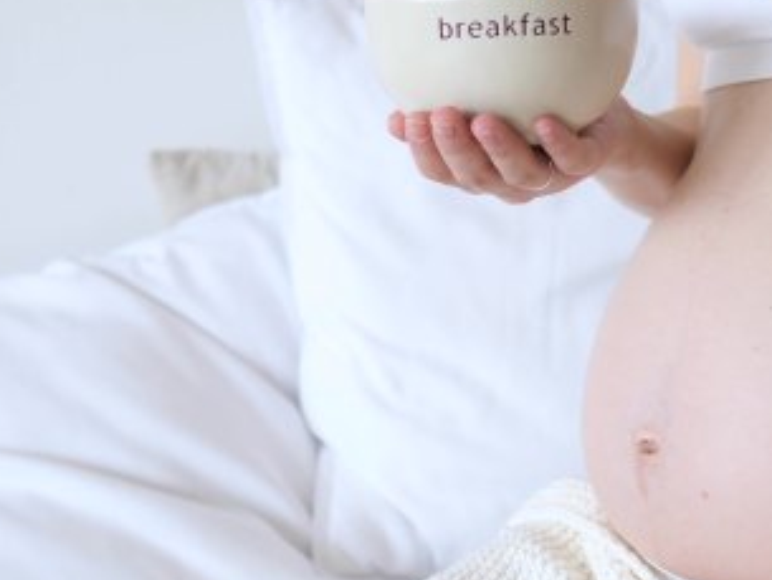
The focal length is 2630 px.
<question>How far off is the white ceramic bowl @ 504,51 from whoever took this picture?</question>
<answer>1.38 metres</answer>
